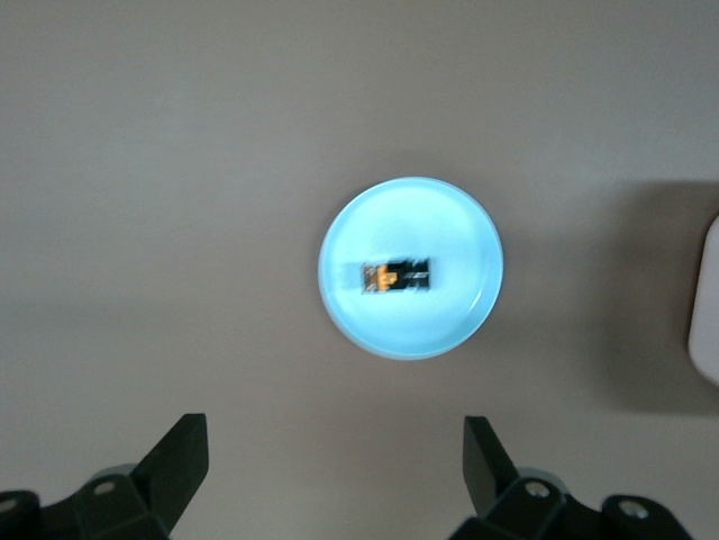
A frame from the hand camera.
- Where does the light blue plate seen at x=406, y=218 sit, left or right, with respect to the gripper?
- Confirmed: right.
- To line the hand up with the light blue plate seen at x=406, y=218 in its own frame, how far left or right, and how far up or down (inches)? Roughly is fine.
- Move 2 in to the right and 4 in up.
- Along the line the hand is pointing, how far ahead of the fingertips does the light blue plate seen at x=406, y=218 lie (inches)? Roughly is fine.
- 12 in along the approach axis.
